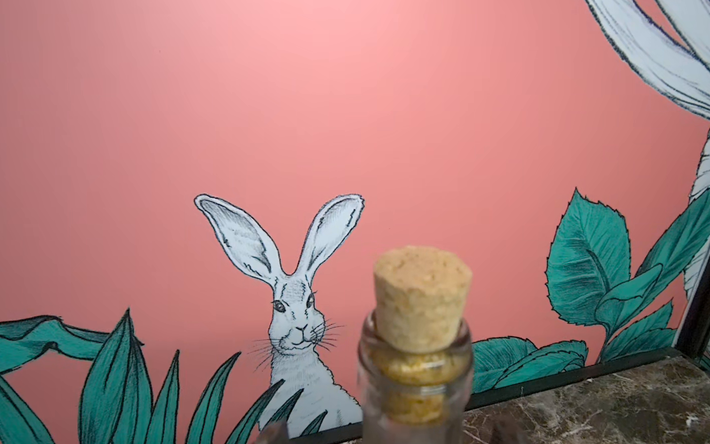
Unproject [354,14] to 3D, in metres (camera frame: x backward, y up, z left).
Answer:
(-0.322, 0.176, -0.002)

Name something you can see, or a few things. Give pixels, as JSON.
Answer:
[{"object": "cork", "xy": [423, 300]}]

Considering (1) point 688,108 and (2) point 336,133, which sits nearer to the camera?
(2) point 336,133

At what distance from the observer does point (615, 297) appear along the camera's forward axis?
498 millimetres

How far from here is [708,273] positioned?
50.8 cm

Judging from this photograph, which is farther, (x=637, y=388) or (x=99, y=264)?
(x=637, y=388)

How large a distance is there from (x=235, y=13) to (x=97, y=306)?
0.29 metres

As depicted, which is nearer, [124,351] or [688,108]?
[124,351]

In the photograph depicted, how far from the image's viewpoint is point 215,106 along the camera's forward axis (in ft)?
1.05

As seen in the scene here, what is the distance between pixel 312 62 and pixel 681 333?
29.34 inches

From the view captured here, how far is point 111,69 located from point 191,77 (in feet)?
0.19

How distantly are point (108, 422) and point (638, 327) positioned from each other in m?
0.77

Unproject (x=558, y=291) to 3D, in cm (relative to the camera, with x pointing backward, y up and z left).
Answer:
(-47.1, -9.7, -30.3)

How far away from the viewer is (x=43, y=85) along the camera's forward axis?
294mm

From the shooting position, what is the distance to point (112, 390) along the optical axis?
1.226 feet

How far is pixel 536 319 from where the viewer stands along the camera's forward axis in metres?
0.48

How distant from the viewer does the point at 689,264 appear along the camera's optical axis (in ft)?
1.68

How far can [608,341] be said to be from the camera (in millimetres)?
522
